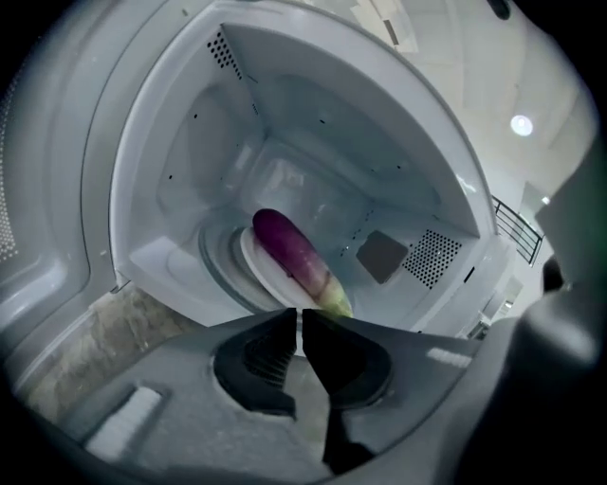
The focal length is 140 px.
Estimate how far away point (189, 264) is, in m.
0.104
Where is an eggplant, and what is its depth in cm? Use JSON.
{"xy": [285, 242], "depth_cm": 15.1}
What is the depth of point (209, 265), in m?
0.116
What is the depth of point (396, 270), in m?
0.181
